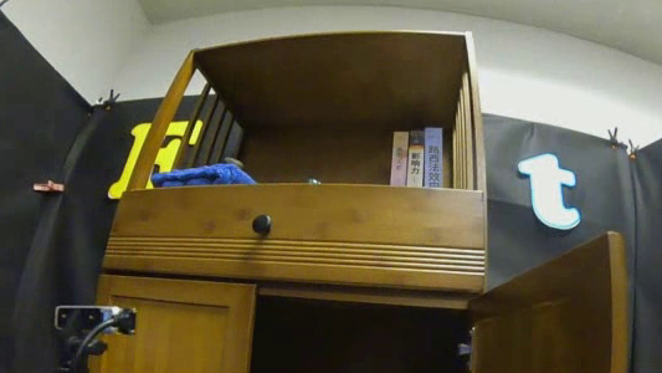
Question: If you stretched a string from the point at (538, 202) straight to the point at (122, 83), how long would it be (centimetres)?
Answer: 212.1 cm or so.

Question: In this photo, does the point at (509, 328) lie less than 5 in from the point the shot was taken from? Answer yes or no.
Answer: no

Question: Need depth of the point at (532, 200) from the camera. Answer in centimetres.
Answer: The point at (532, 200) sits about 101.6 cm away.

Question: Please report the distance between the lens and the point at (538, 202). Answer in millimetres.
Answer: About 1010 mm from the camera.

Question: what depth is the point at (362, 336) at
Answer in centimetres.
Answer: Depth: 78.9 cm.

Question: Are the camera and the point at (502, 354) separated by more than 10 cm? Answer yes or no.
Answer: yes

